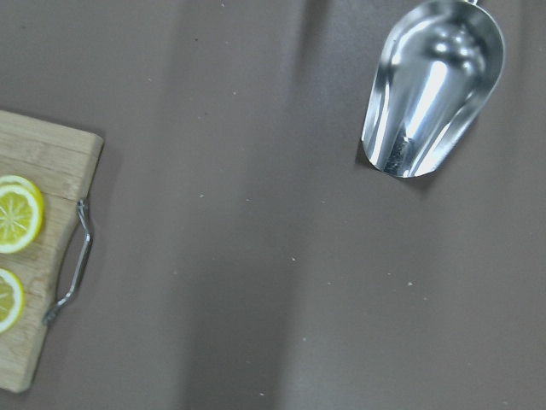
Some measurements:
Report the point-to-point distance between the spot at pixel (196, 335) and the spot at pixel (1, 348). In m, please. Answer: 0.179
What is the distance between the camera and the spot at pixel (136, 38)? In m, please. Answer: 0.398
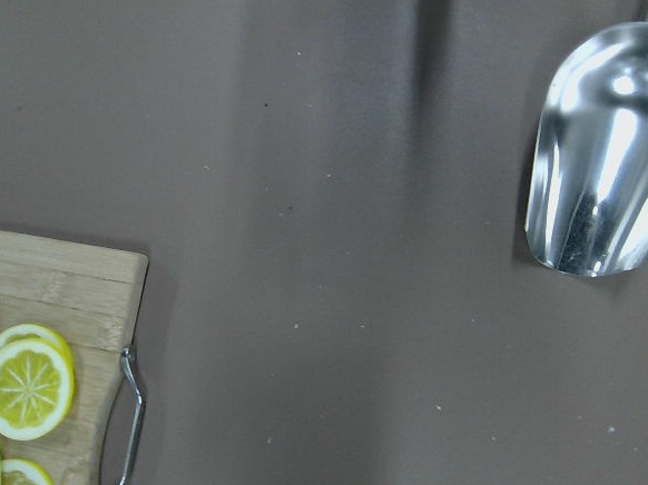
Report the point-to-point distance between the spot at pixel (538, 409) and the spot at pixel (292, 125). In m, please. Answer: 0.246
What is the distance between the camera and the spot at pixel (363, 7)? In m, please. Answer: 0.368
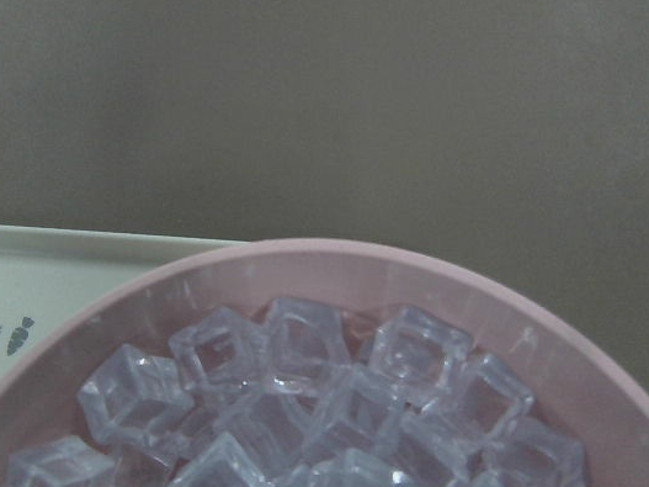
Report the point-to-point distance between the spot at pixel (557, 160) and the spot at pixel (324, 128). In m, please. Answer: 0.105
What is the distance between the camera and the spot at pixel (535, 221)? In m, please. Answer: 0.252
